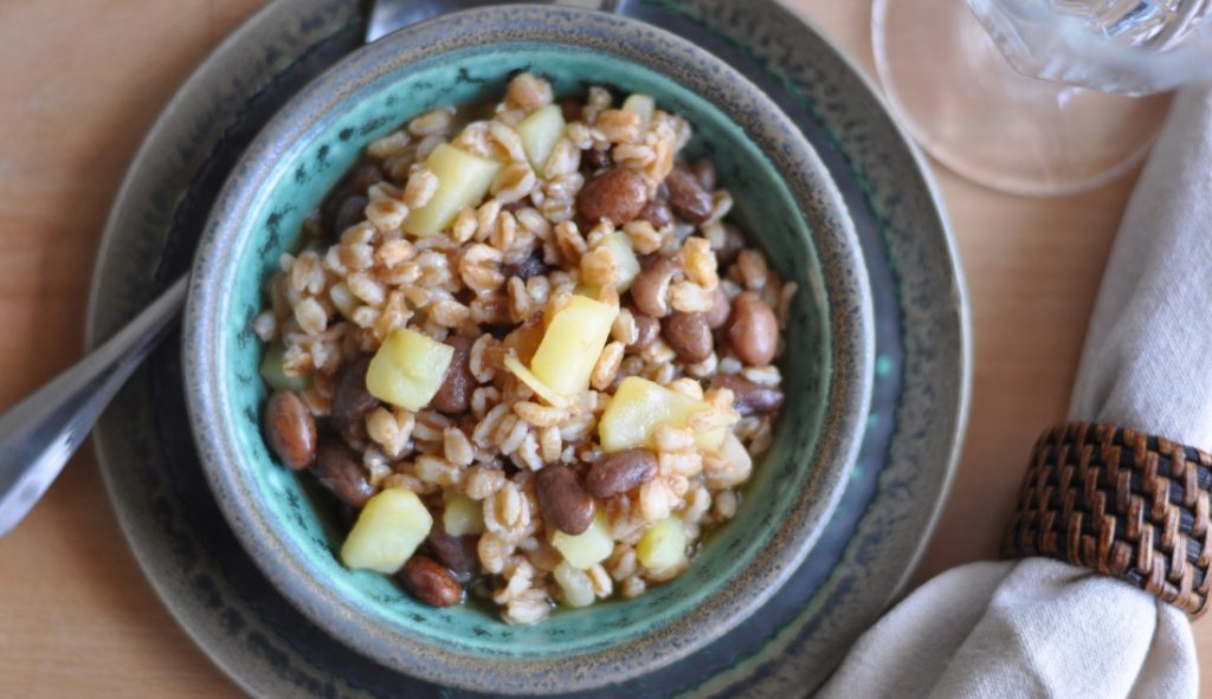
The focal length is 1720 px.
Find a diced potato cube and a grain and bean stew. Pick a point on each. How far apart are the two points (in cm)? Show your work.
Diced potato cube: pixel (652, 414), depth ≈ 35.8 cm
Grain and bean stew: pixel (524, 350), depth ≈ 35.4 cm
Difference across the image ≈ 3.0 cm
Depth difference = 35.8 - 35.4 = 0.4 cm
Distance = sqrt(difference across the image^2 + depth difference^2) = sqrt(3.0^2 + 0.4^2) = 3.0 cm
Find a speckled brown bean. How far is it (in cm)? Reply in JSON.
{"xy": [290, 431], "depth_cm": 36.2}
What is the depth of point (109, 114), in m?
0.394
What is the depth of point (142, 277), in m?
0.381
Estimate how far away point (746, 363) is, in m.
0.379
